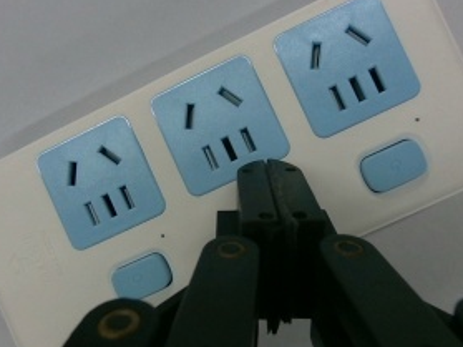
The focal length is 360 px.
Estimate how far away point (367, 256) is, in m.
0.068
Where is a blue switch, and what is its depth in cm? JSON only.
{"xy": [394, 165], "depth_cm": 10.5}
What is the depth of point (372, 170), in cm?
10.6
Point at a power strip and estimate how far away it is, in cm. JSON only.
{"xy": [341, 95], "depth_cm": 10.7}
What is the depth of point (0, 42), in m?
0.149
